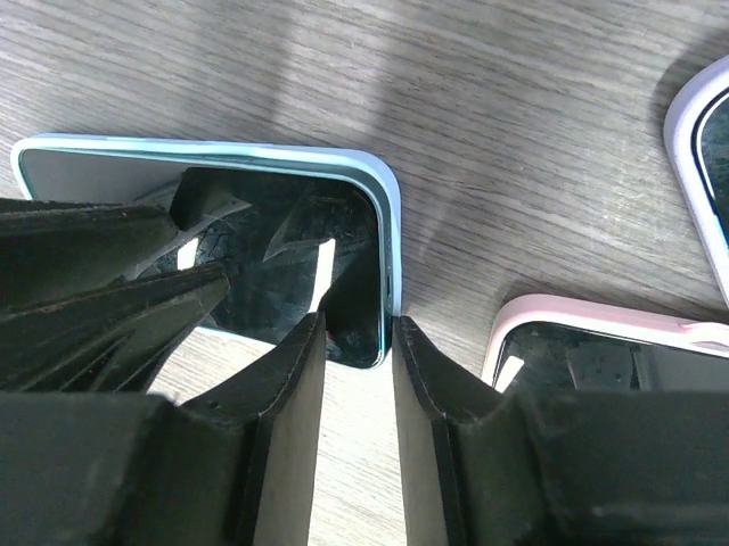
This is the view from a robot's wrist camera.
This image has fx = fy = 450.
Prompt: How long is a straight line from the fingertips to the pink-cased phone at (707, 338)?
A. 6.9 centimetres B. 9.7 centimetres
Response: B.

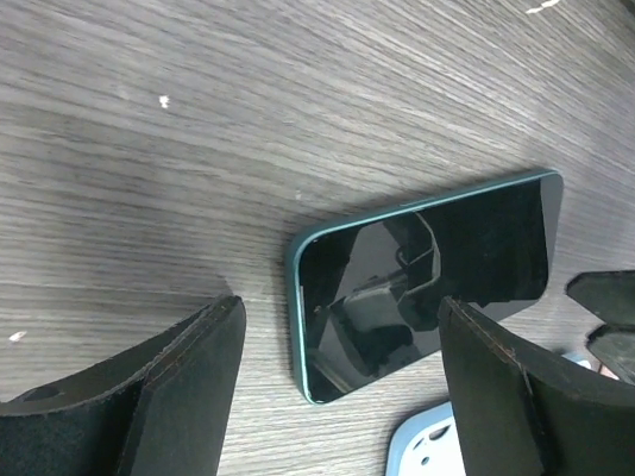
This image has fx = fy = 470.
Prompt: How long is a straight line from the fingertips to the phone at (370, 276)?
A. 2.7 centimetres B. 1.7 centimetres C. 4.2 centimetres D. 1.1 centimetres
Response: A.

